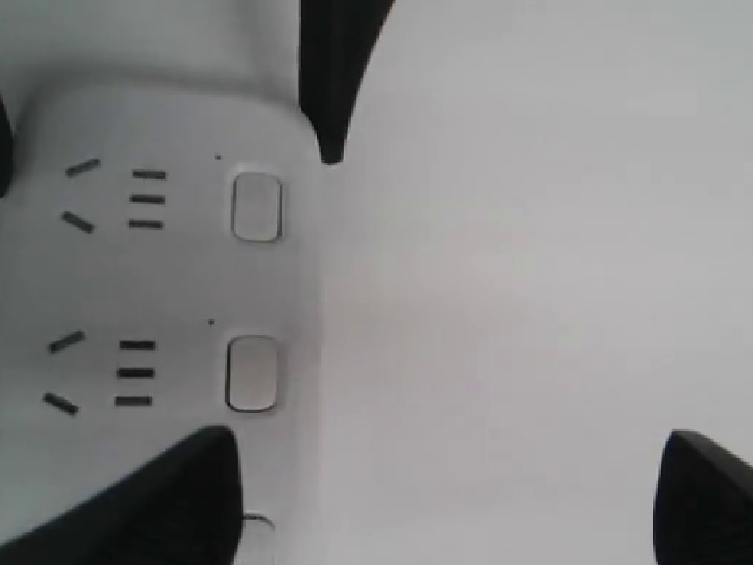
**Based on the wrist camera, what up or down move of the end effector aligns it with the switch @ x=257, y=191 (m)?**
0.041 up

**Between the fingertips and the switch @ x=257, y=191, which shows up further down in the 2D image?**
the fingertips

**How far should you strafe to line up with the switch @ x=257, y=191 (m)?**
0.046 to the left

